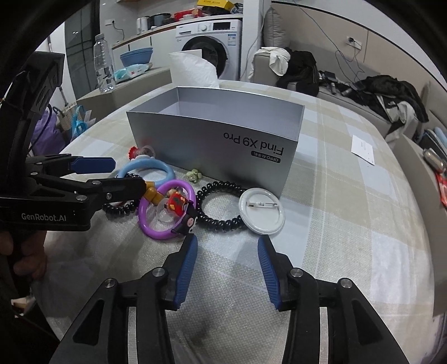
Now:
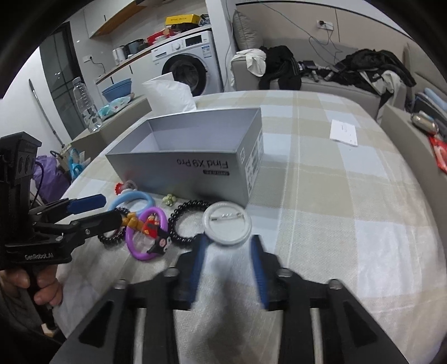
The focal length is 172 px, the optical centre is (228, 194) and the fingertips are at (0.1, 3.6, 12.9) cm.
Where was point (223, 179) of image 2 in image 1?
[269, 165]
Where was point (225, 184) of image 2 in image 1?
[268, 171]
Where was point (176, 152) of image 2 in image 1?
[226, 124]
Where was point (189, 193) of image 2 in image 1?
[218, 172]
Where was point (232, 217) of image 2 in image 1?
[267, 207]
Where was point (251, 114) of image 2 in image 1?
[298, 108]
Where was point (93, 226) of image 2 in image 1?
[116, 191]
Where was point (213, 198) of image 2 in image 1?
[248, 183]
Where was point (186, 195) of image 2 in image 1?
[213, 174]
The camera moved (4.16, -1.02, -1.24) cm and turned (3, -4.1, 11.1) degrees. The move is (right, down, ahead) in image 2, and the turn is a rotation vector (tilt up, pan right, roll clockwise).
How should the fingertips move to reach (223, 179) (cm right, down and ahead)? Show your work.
Match in image 1: (269, 165)
Lens distortion: small
With the camera's turn undone = (269, 165) rotated by (-3, 4.1, -11.1) degrees = (276, 165)
Disparity in x = 276 - 223 = 53 px
Pixels from centre = 276 - 228 = 48 px
Depth = (focal length * move right - pixels from centre * move ahead) / disparity = (172 * 4.16 - 48 * (-1.24)) / 53 = (715.52 - (-59.52)) / 53 = 775.04 / 53 = 14.6 cm
Right of the camera = (x - centre x) * depth / focal length = (223 - 228) * 14.6 / 172 = -0.4 cm
Down from the camera = (y - centre y) * depth / focal length = (179 - 194) * 14.6 / 172 = -1.3 cm
From the fingertips = (right, down, depth) - fingertips = (-0.4, -1.3, 14.6) - (0.1, 3.6, 12.9) = (-0.5, -4.9, 1.7) cm
If I closed now, would that point be between the fingertips? no
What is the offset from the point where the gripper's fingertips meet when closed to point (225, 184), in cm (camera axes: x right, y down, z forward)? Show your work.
Match in image 1: (268, 171)
Lens distortion: small
With the camera's turn undone = (268, 171) rotated by (-3, 4.1, -11.1) degrees = (276, 171)
Disparity in x = 276 - 225 = 51 px
Pixels from centre = 276 - 228 = 48 px
Depth = (focal length * move right - pixels from centre * move ahead) / disparity = (172 * 4.16 - 48 * (-1.24)) / 51 = (715.52 - (-59.52)) / 51 = 775.04 / 51 = 15.2 cm
Right of the camera = (x - centre x) * depth / focal length = (225 - 228) * 15.2 / 172 = -0.3 cm
Down from the camera = (y - centre y) * depth / focal length = (184 - 194) * 15.2 / 172 = -0.9 cm
From the fingertips = (right, down, depth) - fingertips = (-0.3, -0.9, 15.2) - (0.1, 3.6, 12.9) = (-0.4, -4.5, 2.3) cm
If I closed now, would that point be between the fingertips? no
